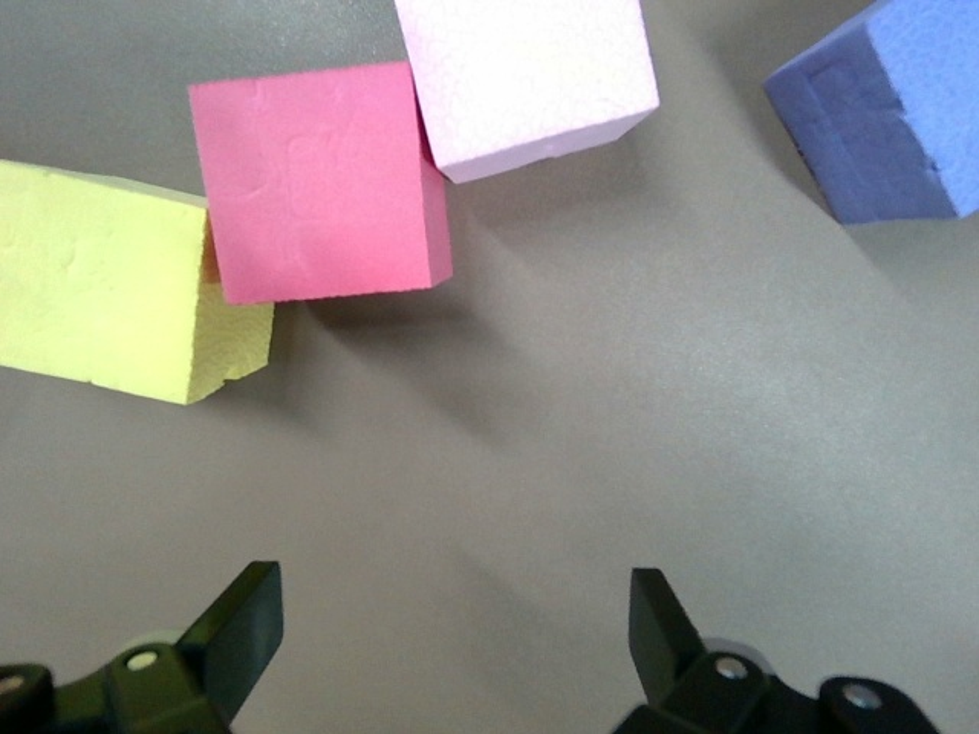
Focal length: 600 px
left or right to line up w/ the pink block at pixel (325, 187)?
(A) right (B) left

B

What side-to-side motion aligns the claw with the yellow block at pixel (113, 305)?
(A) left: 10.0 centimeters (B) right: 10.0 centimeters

A

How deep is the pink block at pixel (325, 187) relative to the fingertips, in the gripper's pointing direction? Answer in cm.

0.6 centimeters.

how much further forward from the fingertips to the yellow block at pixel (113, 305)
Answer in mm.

13 millimeters.

